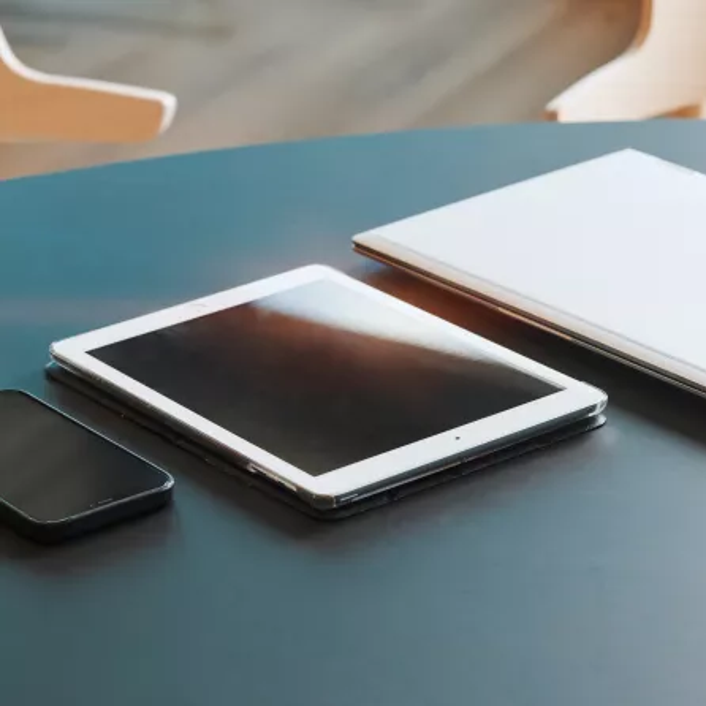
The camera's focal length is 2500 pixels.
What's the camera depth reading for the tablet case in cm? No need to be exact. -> 119 centimeters
